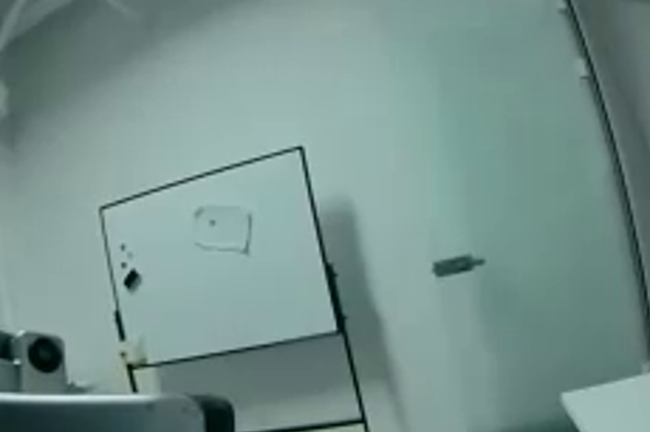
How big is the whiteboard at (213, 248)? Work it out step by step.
True size: about 86.8 cm
Endpoints: (200, 177), (233, 352)
Size in the image = sqrt((233 - 200)^2 + (352 - 177)^2) = 178 px
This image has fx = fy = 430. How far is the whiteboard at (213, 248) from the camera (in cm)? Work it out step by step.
Distance from the camera = focal length * true size / size in the image = 430 * 86.8 / 178 = 209.7 cm
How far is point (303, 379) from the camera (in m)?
2.155
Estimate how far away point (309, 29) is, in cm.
218.3
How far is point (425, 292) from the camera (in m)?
2.151
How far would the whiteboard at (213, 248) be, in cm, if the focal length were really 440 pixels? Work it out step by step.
Distance from the camera = focal length * true size / size in the image = 440 * 86.8 / 178 = 214.6 cm
